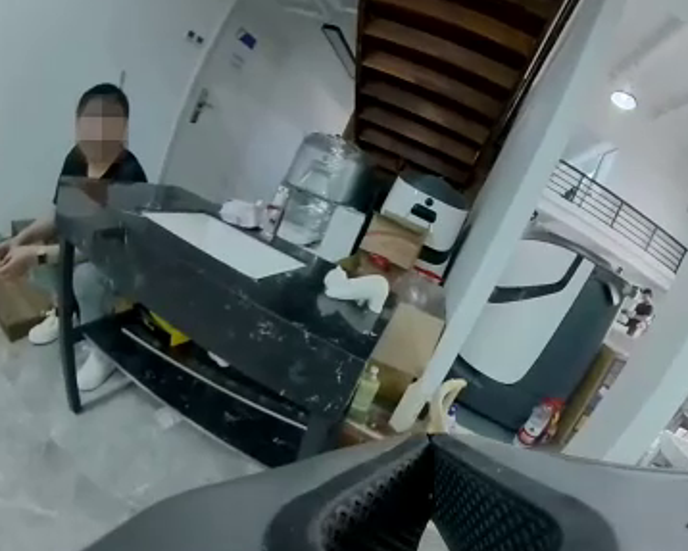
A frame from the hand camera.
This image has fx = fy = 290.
From the viewpoint of this shot, is the black table at (225, 315) under 40 cm away? Yes or no?
No
Is it pixel (289, 133) or pixel (437, 198) that's farther from the camera?
Pixel (289, 133), by depth.
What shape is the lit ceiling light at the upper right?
The ceiling light is round.
Tell me the distance from the viewpoint to pixel (220, 118).
About 284 cm from the camera.
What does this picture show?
A tilted indoor view shows a dark table with various items on it, a seated person to its left, a wooden staircase behind it, and part of a dark gripper at the bottom.
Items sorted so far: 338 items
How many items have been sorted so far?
So far, 338 items have been sorted.
What's the camera's distance to pixel (373, 179)?
225 cm.
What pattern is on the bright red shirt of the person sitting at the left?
The shirt of the person sitting at the left is black, not bright red.
